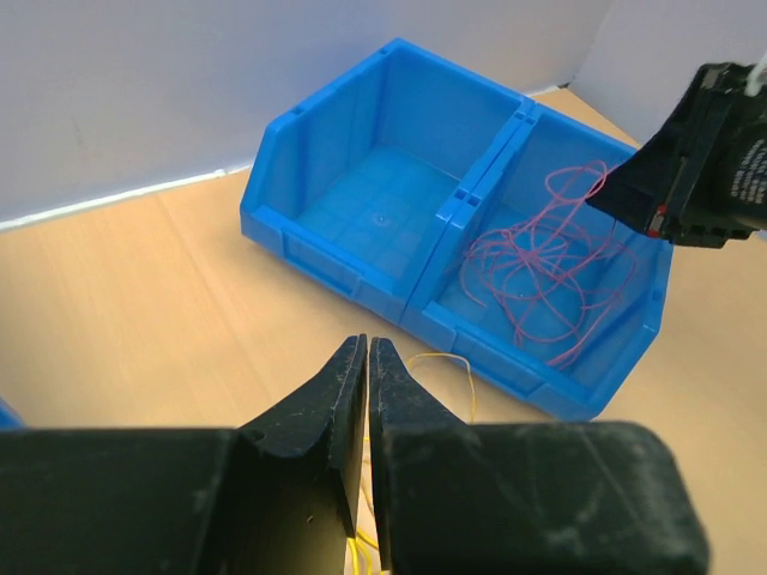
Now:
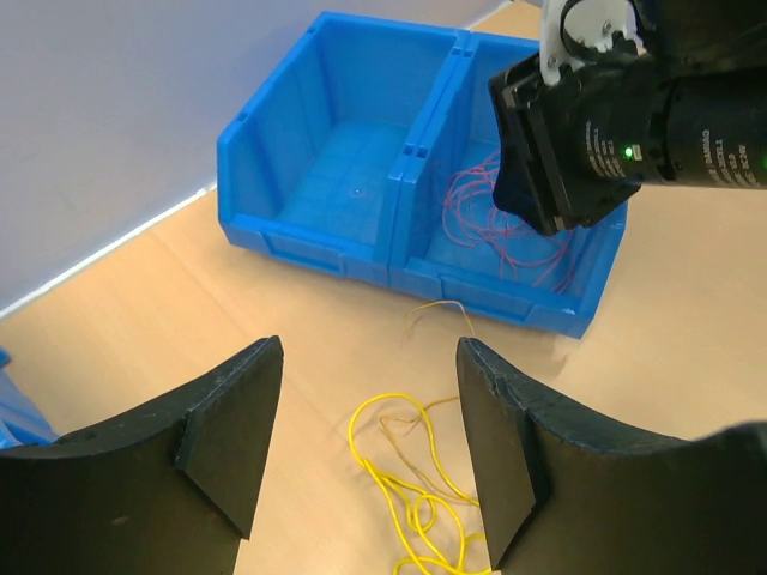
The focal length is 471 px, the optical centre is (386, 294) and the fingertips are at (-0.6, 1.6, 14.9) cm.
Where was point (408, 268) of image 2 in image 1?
[426, 312]
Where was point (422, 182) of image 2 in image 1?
[465, 230]
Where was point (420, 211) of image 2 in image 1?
[453, 257]
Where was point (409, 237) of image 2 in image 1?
[437, 281]
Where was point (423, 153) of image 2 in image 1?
[475, 202]
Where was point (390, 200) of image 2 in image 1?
[430, 238]
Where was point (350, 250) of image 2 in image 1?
[370, 276]
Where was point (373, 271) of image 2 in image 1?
[387, 304]
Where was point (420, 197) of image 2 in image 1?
[459, 243]
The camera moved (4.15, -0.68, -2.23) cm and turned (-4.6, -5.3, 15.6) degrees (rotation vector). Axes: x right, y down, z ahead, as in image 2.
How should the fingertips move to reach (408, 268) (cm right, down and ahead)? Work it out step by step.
In image 1: (426, 312)
Lens distortion: small
Corrected for the turn = (426, 312) rotated by (4.6, 5.3, -15.6) degrees = (468, 257)
Parallax in x = 468 − 408 = 60 px
Pixels from centre = 468 − 386 = 82 px
Depth = (focal length × move right − pixels from centre × move ahead) ÷ parallax = (471 × 4.15 − 82 × (-2.23)) ÷ 60 = (1954.65 − (-182.86)) ÷ 60 = 2137.51 ÷ 60 = 35.6 cm
Right of the camera = (x − centre x) × depth ÷ focal length = (408 − 386) × 35.6 ÷ 471 = 1.7 cm
Down from the camera = (y − centre y) × depth ÷ focal length = (268 − 294) × 35.6 ÷ 471 = -2.0 cm
From the fingertips = (right, down, depth) − fingertips = (1.7, -2.0, 35.6) − (-0.6, 1.6, 14.9) = (2.3, -3.6, 20.7) cm
Between the fingers? no
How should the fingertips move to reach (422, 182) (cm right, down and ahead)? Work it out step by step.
In image 1: (465, 230)
Lens distortion: small
Corrected for the turn = (465, 230) rotated by (4.6, 5.3, -15.6) degrees = (486, 164)
Parallax in x = 486 − 422 = 64 px
Pixels from centre = 486 − 386 = 100 px
Depth = (focal length × move right − pixels from centre × move ahead) ÷ parallax = (471 × 4.15 − 100 × (-2.23)) ÷ 64 = (1954.65 − (-223)) ÷ 64 = 2177.65 ÷ 64 = 34.0 cm
Right of the camera = (x − centre x) × depth ÷ focal length = (422 − 386) × 34.0 ÷ 471 = 2.6 cm
Down from the camera = (y − centre y) × depth ÷ focal length = (182 − 294) × 34.0 ÷ 471 = -8.1 cm
From the fingertips = (right, down, depth) − fingertips = (2.6, -8.1, 34.0) − (-0.6, 1.6, 14.9) = (3.2, -9.7, 19.1) cm
Between the fingers? no
